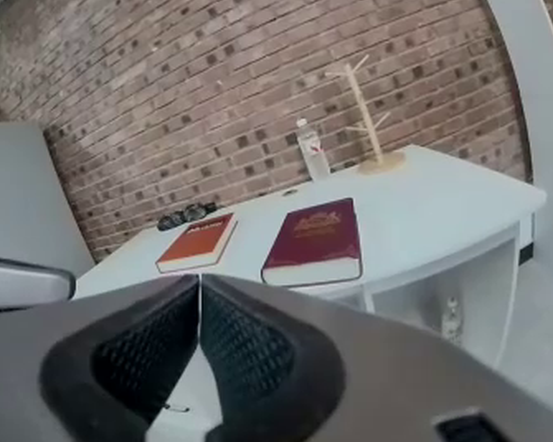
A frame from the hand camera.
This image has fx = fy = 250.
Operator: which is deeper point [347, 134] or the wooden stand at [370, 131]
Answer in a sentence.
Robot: Given point [347, 134] and the wooden stand at [370, 131], the farther one from the lens is point [347, 134].
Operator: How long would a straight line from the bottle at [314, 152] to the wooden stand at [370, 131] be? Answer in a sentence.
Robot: The bottle at [314, 152] and the wooden stand at [370, 131] are 19.4cm apart.
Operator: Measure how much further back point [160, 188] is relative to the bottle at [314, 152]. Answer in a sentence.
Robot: Relative to the bottle at [314, 152], point [160, 188] is further back by 17.9cm.
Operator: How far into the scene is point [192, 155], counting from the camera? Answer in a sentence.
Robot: From the lens, point [192, 155] is about 95.8cm away.
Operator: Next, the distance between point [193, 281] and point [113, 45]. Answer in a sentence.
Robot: The distance of point [193, 281] from point [113, 45] is about 121.8cm.
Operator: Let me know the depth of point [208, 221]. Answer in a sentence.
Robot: From the viewpoint of this photo, point [208, 221] is 79.2cm away.
